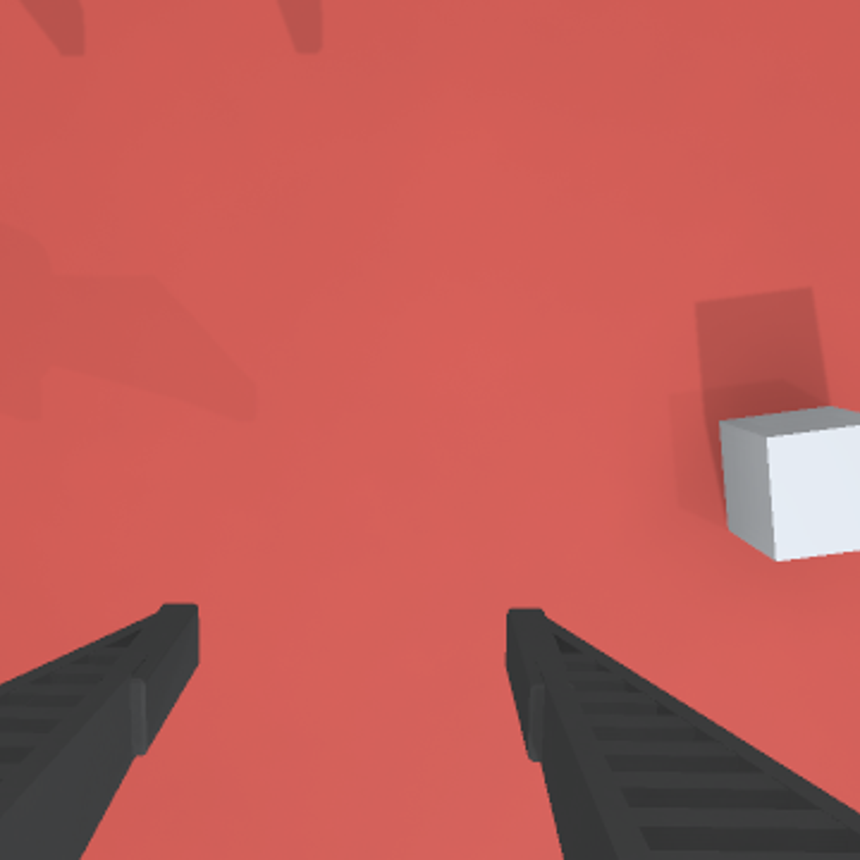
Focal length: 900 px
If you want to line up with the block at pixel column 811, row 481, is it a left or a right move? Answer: I'm going with right.
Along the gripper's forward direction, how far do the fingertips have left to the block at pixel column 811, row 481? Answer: 9.1 cm.
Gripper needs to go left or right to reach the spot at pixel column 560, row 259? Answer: Looks like right.
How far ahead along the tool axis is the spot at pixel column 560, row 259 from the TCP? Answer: Roughly 12.4 cm.
